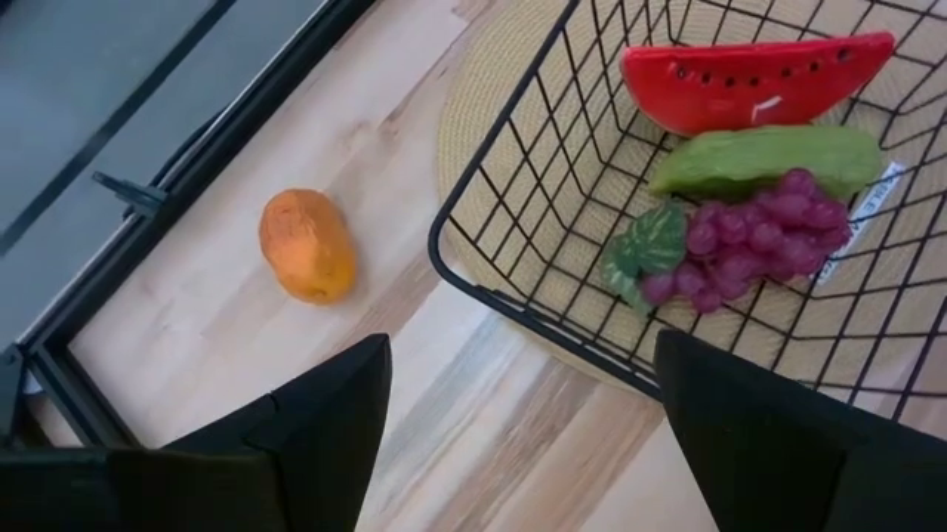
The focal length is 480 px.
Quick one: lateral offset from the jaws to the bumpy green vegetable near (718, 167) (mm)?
137 mm right
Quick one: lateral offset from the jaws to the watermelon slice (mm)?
154 mm right
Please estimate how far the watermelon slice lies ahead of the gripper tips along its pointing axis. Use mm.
218 mm
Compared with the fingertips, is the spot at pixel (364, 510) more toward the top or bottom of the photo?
Bottom
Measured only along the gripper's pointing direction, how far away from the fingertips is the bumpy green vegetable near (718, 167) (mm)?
202 mm
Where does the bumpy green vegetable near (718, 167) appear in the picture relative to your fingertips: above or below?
Above
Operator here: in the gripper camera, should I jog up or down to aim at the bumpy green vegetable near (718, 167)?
Up
